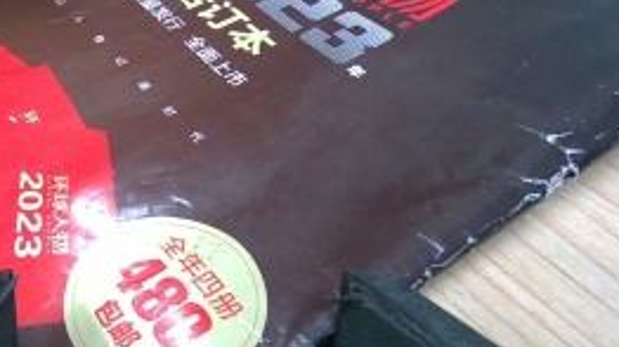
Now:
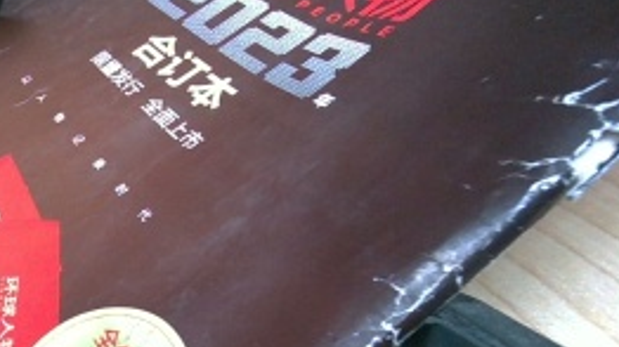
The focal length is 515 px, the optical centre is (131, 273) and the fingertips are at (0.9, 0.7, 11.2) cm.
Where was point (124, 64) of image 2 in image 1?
[163, 2]
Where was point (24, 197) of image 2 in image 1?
[66, 105]
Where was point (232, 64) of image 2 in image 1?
[269, 20]
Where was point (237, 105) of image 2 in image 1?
[277, 56]
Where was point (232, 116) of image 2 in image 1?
[273, 65]
